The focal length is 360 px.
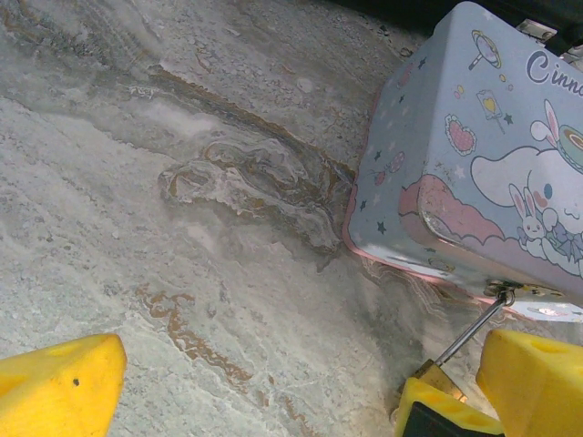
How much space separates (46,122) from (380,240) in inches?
6.80

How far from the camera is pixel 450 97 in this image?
0.162m

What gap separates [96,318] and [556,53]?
0.350 m

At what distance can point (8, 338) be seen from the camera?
0.150 meters

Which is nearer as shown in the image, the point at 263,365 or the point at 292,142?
the point at 263,365

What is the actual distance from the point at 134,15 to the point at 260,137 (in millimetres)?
96

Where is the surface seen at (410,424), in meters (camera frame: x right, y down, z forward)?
(0.051, 0.092, 0.159)

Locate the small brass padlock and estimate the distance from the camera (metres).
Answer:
[439,373], 0.198 metres

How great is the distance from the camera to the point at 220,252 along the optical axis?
0.615 feet

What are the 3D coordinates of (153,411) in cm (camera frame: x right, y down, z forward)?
(-6.6, 8.9, 16.3)

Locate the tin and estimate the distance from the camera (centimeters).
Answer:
[455,164], 15.5 centimeters

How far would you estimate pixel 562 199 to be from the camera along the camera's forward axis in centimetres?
17.2

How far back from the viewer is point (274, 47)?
8.80 inches

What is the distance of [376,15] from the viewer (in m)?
0.253

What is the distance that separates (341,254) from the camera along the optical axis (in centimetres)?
21.1

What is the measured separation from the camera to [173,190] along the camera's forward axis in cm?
18.6

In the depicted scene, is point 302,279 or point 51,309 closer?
point 51,309

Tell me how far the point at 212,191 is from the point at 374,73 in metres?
0.143

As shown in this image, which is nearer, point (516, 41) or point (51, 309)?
point (51, 309)
